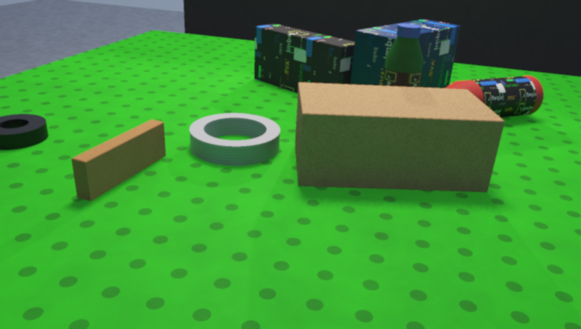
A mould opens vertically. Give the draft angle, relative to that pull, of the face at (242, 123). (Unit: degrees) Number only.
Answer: 0
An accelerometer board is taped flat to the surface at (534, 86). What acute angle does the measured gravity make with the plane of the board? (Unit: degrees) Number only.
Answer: 45
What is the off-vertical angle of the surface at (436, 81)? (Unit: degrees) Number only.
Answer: 0
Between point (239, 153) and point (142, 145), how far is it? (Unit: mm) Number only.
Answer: 104
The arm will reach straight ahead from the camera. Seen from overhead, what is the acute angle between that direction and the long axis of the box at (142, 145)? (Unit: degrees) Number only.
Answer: 21
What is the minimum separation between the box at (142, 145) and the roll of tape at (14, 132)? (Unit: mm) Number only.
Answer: 133
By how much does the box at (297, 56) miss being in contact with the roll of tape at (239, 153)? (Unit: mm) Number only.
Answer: 167
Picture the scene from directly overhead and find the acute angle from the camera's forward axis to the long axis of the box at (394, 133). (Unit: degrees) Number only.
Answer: 87
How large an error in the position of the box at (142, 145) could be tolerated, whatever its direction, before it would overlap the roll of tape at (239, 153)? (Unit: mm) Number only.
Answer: 30
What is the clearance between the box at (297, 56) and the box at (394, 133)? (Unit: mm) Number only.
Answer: 159
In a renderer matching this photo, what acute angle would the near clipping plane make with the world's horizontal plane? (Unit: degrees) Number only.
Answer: 65
